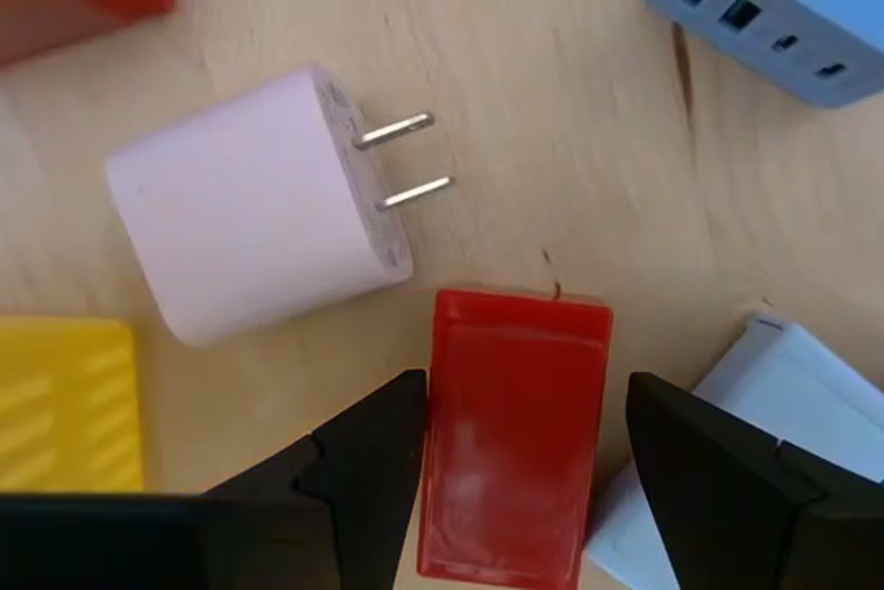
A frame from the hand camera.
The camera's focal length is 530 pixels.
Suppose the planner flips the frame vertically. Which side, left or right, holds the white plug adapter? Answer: left
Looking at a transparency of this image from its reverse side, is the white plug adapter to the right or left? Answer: right
